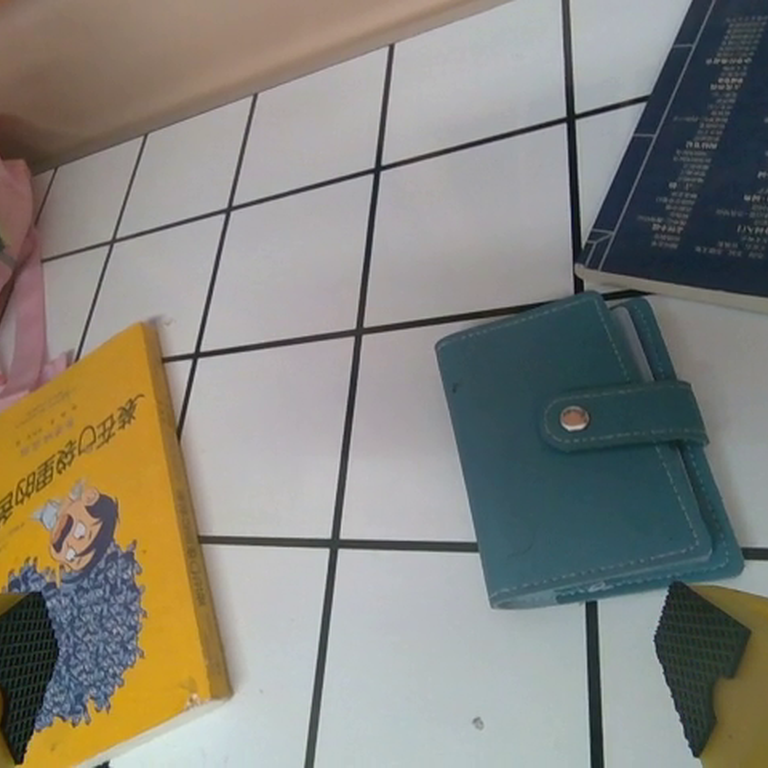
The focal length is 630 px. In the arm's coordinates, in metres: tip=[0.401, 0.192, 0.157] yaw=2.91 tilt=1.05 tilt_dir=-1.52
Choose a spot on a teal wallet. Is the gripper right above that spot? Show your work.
Teal wallet: at (597, 464)
Going straight down, the gripper lands at: (554, 691)
Offset right in the image: about 0.030 m
Offset up in the image: about 0.067 m
Image right, in the arm's axes = (cos(yaw), sin(yaw)) = (cos(2.91), sin(2.91)) = (-0.973, 0.230)
Image up, in the arm's axes = (-sin(yaw), cos(yaw)) = (-0.230, -0.973)
Move = offset right * image right + offset up * image up = 0.030 * (-0.973, 0.230) + 0.067 * (-0.230, -0.973) = (-0.045, -0.058) m
Goal = tip + move = (0.401, 0.192) + (-0.045, -0.058) = (0.356, 0.134) m
Distance to move = sqrt((-0.045)^2 + (-0.058)^2) = 0.073 m
Lined up (within 0.02 m)? 0.073 >= 0.02, so no
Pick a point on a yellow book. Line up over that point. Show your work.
Yellow book: at (85, 544)
Going straight down, the gripper lands at: (554, 691)
Offset right in the image: about -0.208 m
Offset up in the image: about 0.074 m
Image right, in the arm's axes = (cos(yaw), sin(yaw)) = (cos(2.91), sin(2.91)) = (-0.973, 0.230)
Image up, in the arm's axes = (-sin(yaw), cos(yaw)) = (-0.230, -0.973)
Move = offset right * image right + offset up * image up = -0.208 * (-0.973, 0.230) + 0.074 * (-0.230, -0.973) = (0.185, -0.120) m
Goal = tip + move = (0.401, 0.192) + (0.185, -0.120) = (0.586, 0.072) m
Distance to move = sqrt(0.185^2 + (-0.120)^2) = 0.221 m
Lined up before the move (within 0.02 m)? 0.221 >= 0.02, so no
